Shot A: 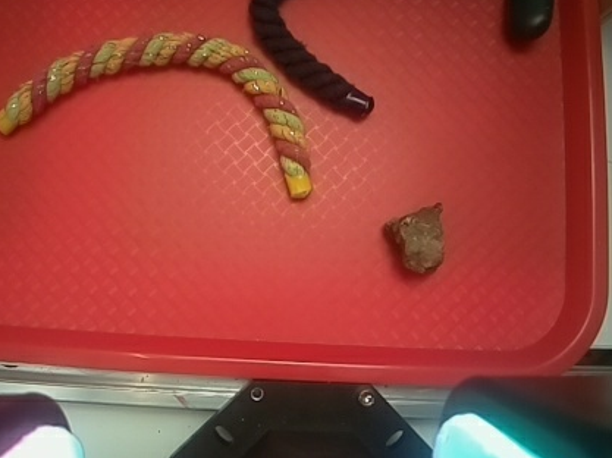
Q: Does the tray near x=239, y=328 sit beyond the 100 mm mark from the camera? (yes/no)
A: yes
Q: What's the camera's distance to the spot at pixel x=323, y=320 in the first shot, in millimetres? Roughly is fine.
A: It's 282 mm away.
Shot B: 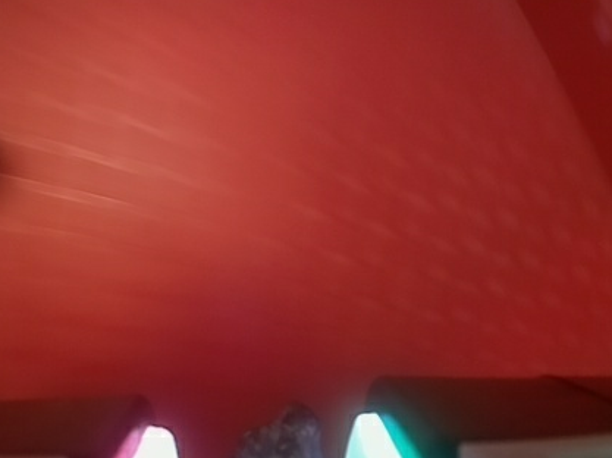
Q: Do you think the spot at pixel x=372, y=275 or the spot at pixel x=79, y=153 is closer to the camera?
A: Closer: the spot at pixel x=79, y=153
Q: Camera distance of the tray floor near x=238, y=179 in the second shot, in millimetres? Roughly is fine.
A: About 107 mm from the camera.
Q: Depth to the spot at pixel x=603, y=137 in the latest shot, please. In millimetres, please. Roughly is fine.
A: Looks like 135 mm.
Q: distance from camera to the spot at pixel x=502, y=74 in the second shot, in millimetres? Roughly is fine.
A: 129 mm.
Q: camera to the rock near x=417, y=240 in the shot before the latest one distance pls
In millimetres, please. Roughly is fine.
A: 267 mm from the camera.
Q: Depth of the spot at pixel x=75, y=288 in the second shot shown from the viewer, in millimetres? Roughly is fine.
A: The spot at pixel x=75, y=288 in the second shot shown sits about 95 mm away.
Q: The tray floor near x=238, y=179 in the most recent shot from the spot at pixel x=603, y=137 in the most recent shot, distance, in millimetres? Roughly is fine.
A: Somewhere around 99 mm.
